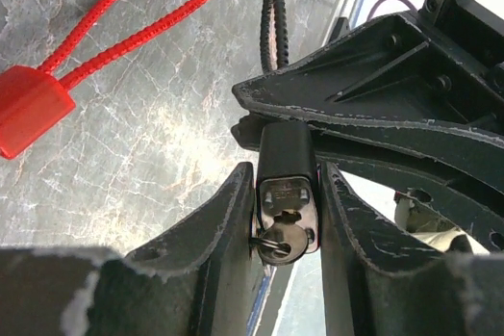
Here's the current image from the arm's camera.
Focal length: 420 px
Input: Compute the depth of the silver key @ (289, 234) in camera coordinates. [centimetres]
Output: 12
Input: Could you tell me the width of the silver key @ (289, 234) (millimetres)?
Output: 14
